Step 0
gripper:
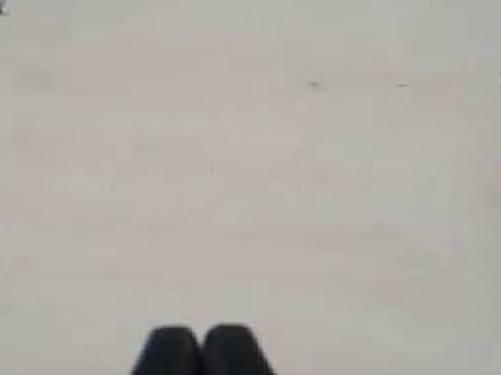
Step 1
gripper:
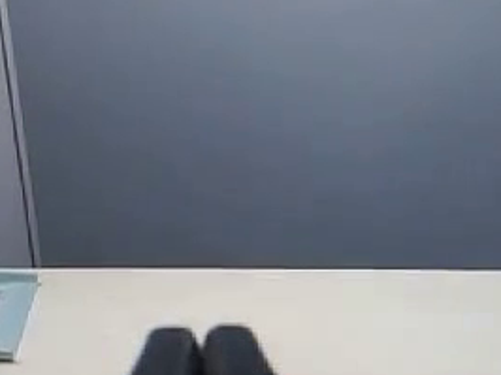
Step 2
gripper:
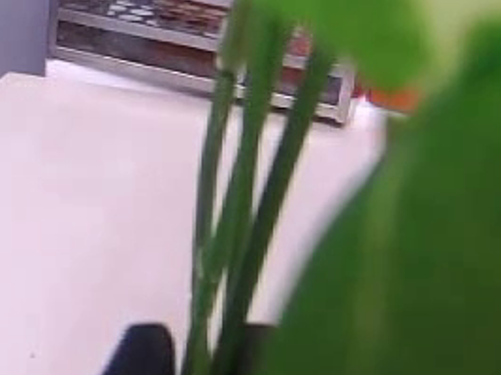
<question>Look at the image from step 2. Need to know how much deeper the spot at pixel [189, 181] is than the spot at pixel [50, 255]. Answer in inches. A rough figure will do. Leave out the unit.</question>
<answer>4</answer>
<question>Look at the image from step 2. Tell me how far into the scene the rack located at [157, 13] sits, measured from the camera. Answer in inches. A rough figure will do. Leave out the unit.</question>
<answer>30</answer>
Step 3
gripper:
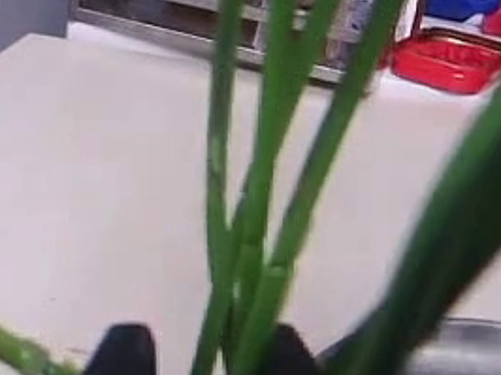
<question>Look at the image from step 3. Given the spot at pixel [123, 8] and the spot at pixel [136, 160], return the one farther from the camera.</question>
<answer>spot at pixel [123, 8]</answer>
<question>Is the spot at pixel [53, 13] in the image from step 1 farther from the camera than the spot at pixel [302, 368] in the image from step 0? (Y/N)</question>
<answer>Y</answer>
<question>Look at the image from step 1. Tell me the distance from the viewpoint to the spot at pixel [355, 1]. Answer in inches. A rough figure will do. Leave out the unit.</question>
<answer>35</answer>
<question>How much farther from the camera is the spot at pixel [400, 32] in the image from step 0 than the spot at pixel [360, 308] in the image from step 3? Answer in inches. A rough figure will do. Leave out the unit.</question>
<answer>6</answer>
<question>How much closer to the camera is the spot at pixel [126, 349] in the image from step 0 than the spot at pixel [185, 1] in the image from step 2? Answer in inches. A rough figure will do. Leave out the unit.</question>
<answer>16</answer>
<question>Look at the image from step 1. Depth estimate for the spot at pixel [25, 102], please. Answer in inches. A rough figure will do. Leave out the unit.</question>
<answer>39</answer>
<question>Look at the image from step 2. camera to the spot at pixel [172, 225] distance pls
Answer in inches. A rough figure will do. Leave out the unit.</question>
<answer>19</answer>
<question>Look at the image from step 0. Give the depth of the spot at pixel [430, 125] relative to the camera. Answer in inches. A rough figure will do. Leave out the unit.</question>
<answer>19</answer>
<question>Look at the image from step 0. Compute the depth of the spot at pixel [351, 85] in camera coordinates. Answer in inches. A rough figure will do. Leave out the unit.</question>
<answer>20</answer>
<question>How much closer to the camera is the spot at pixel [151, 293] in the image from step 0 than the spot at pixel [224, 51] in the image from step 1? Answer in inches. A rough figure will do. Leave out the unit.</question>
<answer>22</answer>
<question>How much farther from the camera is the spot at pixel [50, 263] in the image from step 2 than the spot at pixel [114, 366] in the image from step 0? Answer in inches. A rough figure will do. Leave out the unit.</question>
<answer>4</answer>
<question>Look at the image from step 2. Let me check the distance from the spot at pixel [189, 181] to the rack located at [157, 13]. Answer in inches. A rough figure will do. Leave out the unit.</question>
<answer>10</answer>
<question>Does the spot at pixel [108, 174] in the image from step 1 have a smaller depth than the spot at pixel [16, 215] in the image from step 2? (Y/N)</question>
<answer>N</answer>
